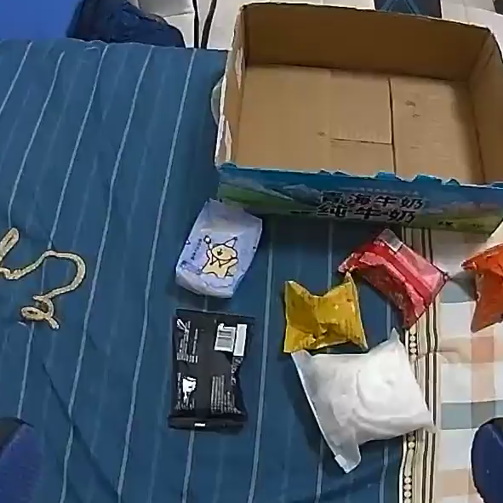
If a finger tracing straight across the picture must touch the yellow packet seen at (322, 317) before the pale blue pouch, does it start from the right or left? Right.
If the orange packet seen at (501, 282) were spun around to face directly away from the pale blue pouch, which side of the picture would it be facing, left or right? Right.
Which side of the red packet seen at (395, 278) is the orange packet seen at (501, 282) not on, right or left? Left.
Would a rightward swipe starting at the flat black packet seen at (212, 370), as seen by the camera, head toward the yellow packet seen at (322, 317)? Yes.
